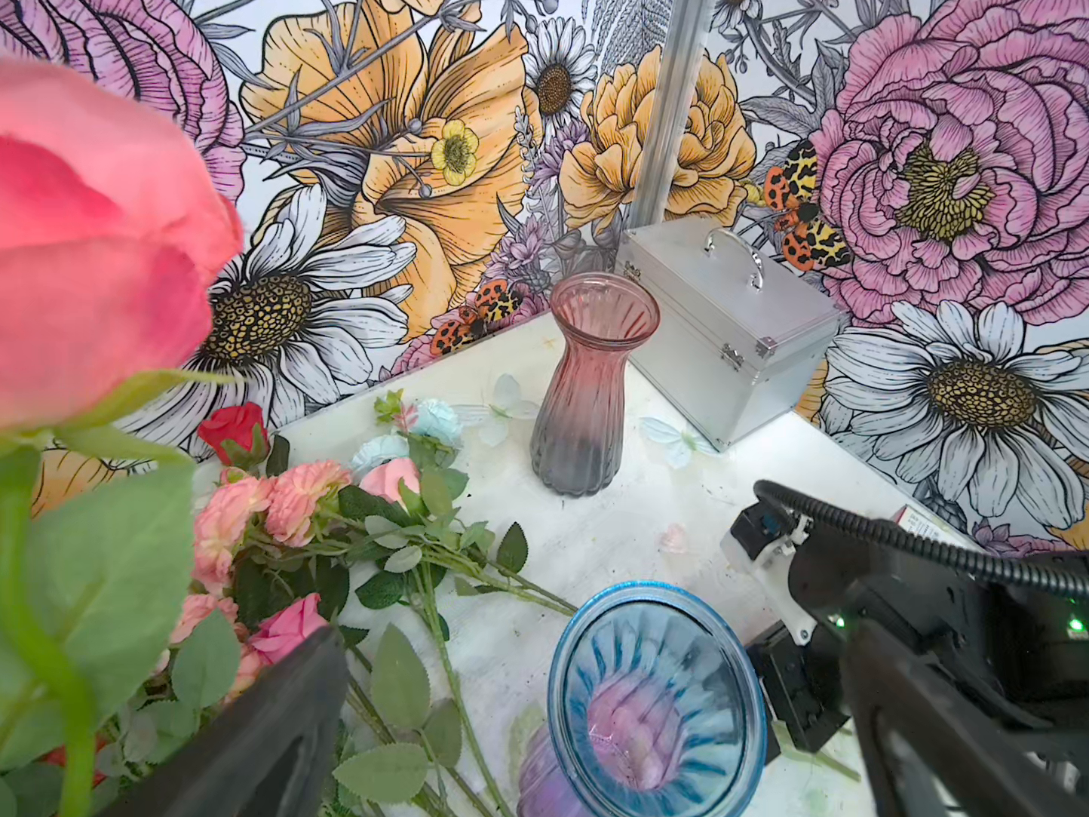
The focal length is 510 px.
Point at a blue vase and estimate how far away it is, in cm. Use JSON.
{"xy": [683, 660], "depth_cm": 27.0}
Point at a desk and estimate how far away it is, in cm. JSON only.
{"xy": [638, 526], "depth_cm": 55.1}
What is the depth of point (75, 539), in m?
0.098
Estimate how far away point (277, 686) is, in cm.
7.6
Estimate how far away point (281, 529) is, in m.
0.406
